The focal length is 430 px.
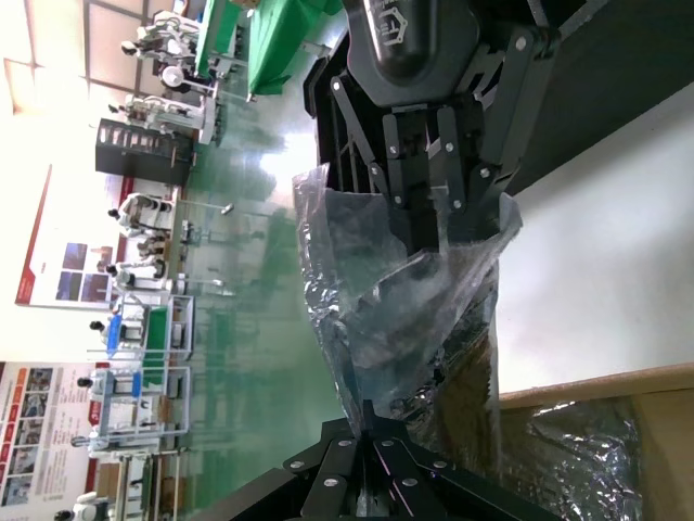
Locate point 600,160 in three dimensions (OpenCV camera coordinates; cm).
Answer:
(25.7, -9.8, 42.3)

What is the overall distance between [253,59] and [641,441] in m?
1.987

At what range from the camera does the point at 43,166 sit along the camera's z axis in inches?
269.55

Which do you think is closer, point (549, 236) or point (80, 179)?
point (549, 236)

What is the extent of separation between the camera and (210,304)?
562.6 centimetres

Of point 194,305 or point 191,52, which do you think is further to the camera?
point 194,305

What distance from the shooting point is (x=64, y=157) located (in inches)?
275.65

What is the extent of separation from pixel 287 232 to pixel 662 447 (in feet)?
10.431

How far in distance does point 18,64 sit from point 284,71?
669.1 cm

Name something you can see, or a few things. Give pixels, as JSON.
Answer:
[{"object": "packaging", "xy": [401, 305]}]

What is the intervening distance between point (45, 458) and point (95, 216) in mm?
3629

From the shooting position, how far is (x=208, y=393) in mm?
5175

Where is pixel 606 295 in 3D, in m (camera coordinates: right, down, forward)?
(0.249, 0.035, 0.400)

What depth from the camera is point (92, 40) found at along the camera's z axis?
240.74 inches

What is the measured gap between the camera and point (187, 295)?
254.69 inches

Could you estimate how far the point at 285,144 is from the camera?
370.4cm

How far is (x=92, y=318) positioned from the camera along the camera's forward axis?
21.410 feet

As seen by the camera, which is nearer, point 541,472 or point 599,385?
point 599,385
